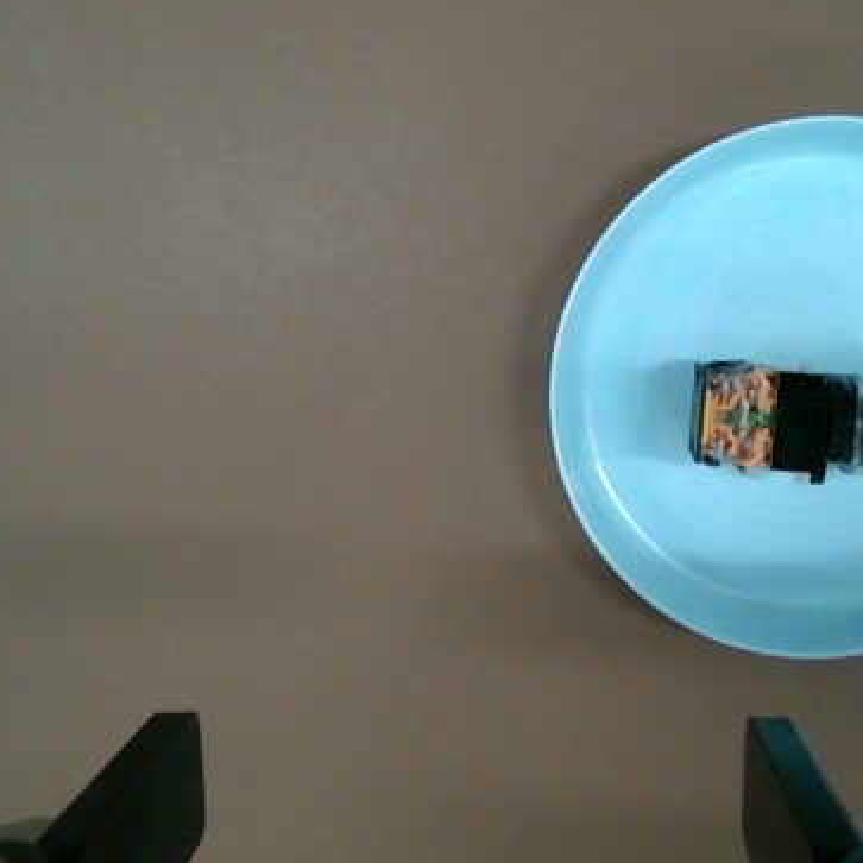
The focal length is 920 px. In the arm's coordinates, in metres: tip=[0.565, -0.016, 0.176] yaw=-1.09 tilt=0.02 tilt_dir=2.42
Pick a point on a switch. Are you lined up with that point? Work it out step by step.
Switch: at (795, 421)
Going straight down, the gripper lands at: (512, 541)
Error right in the picture ≈ 0.095 m
Error up in the picture ≈ 0.046 m
Picture right, in the arm's axes = (cos(yaw), sin(yaw)) = (cos(-1.09), sin(-1.09)) = (0.462, -0.887)
Picture up, in the arm's axes = (-sin(yaw), cos(yaw)) = (0.887, 0.462)
Move = error right * picture right + error up * picture up = 0.095 * (0.462, -0.887) + 0.046 * (0.887, 0.462) = (0.085, -0.063) m
New position = tip + move = (0.565, -0.016) + (0.085, -0.063) = (0.650, -0.079) m
Length of the move = sqrt(0.085^2 + (-0.063)^2) = 0.106 m
Lined up (within 0.02 m)? 0.106 >= 0.02, so no
